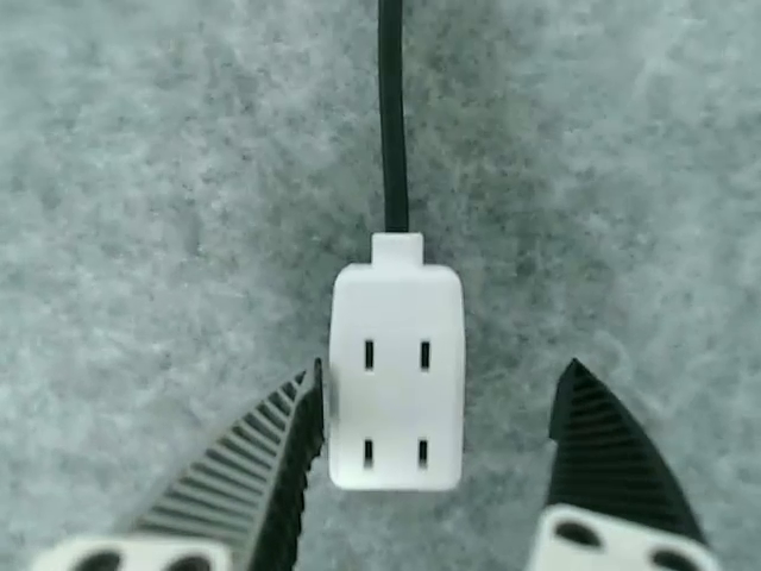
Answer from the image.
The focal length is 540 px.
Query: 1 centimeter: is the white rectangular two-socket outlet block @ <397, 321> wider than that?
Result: yes
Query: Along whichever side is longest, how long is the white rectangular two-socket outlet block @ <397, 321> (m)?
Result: 0.05 meters
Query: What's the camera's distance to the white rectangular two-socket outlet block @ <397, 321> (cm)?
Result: 11 centimeters
